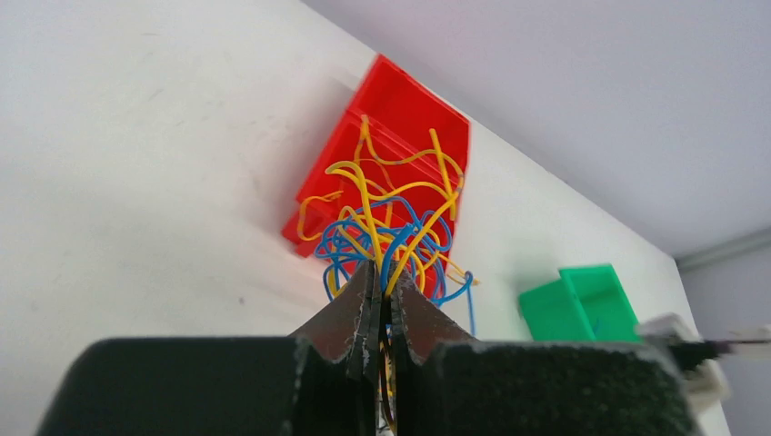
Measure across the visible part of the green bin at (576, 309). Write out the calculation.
Physical span ≈ 14.1 cm
Edges: (519, 303), (629, 303)
Span in the image = 629 − 519 = 110 px
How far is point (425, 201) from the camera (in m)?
0.433
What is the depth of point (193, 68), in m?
0.411
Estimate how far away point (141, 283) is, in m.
0.296
